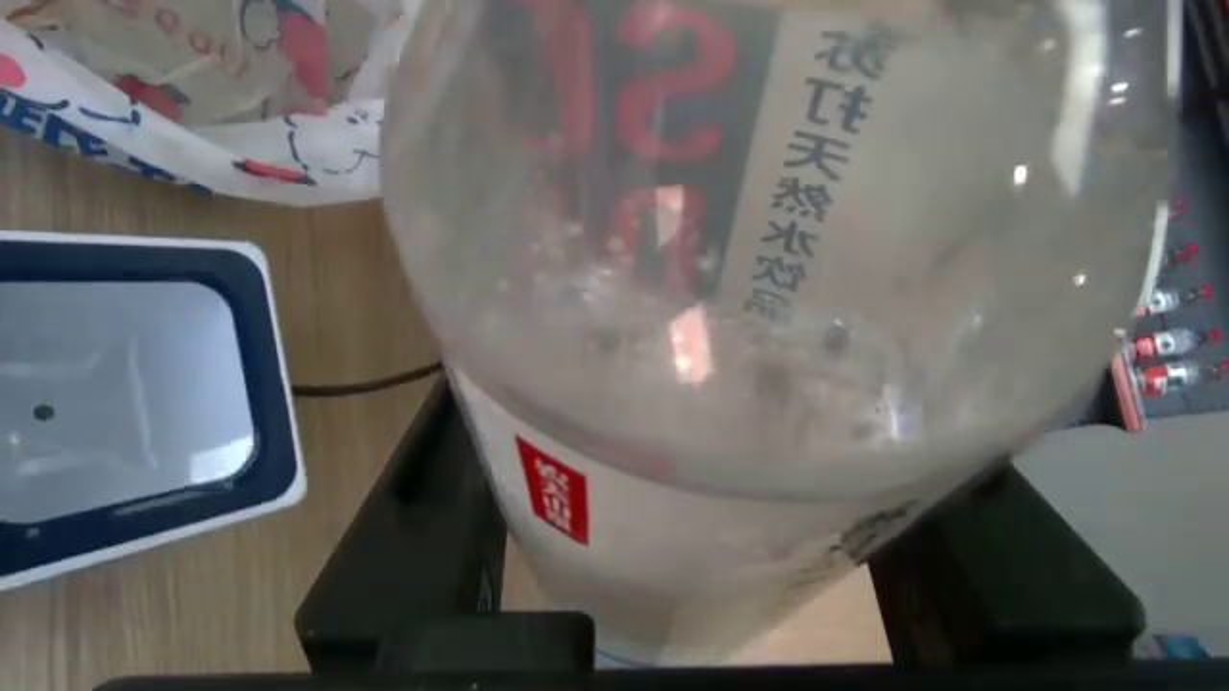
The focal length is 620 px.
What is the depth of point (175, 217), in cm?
24.6
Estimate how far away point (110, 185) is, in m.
0.228
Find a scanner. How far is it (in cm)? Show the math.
Pixel: (125, 432)
Opposite edges: (152, 238), (152, 546)
Span in the image = 546 - 238 = 308 px
True span ≈ 8.8 cm
Depth = focal length × true span / span in the image = 620 × 8.8 / 308 = 17.7 cm
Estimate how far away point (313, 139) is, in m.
0.250
